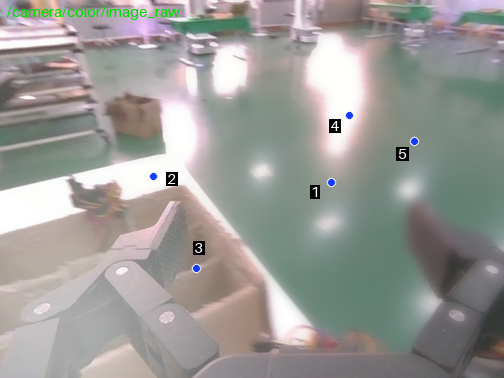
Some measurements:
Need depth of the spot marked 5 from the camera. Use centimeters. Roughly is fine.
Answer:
Relative to the camera, the spot marked 5 sits at a depth of 301 cm.
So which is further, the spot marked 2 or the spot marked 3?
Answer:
Ranking the spot marked 2 and the spot marked 3 by depth, the farther comes out as the spot marked 2.
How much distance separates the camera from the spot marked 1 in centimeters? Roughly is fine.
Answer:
The spot marked 1 has a depth from the camera of 247 cm.
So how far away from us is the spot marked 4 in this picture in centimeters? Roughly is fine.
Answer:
The estimated depth of the spot marked 4 from the camera is 352 cm.
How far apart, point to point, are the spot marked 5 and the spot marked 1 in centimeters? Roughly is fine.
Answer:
Taking depth into account, the spot marked 5 and the spot marked 1 are 111 cm apart.
